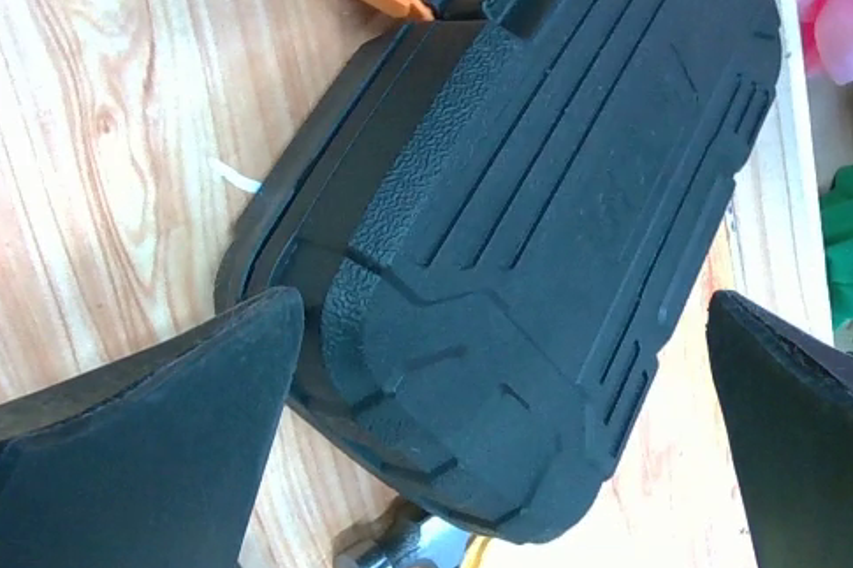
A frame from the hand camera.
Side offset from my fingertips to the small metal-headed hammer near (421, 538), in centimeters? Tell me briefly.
3.1 centimeters to the left, approximately.
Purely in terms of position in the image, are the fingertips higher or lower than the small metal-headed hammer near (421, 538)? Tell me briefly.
In the image, the fingertips appear higher than the small metal-headed hammer near (421, 538).
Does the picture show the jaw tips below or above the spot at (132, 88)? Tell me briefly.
The jaw tips appear below the spot at (132, 88) in the picture.
